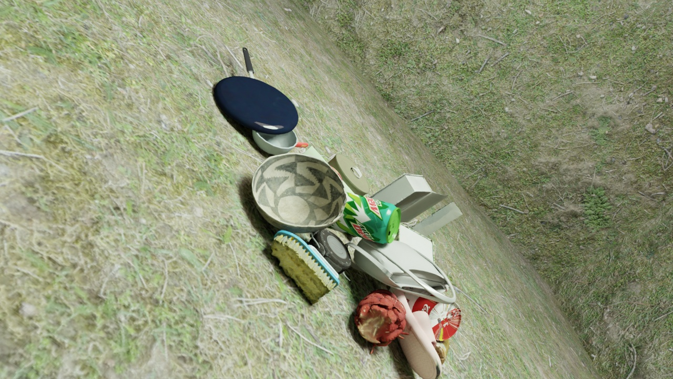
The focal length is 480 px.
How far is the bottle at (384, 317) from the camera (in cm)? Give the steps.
Opposite edges: (367, 295), (392, 340)
Physical span ≈ 9.6 cm
Apparent span = √((392 - 367)² + (340 - 295)²) = 51 px
Distance = focal length × physical span / apparent span = 480 × 9.6 / 51 = 90.4 cm
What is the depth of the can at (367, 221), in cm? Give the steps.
Opposite edges: (343, 211), (399, 228)
Physical span ≈ 11.9 cm
Apparent span = √((399 - 343)² + (228 - 211)²) = 59 px
Distance = focal length × physical span / apparent span = 480 × 11.9 / 59 = 96.8 cm
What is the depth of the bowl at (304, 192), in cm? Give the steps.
Opposite edges: (251, 192), (345, 193)
Physical span ≈ 17.6 cm
Apparent span = √((345 - 251)² + (193 - 192)²) = 94 px
Distance = focal length × physical span / apparent span = 480 × 17.6 / 94 = 89.9 cm
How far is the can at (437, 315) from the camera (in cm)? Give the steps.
Opposite edges: (408, 303), (461, 315)
Physical span ≈ 11.5 cm
Apparent span = √((461 - 408)² + (315 - 303)²) = 54 px
Distance = focal length × physical span / apparent span = 480 × 11.5 / 54 = 102.2 cm
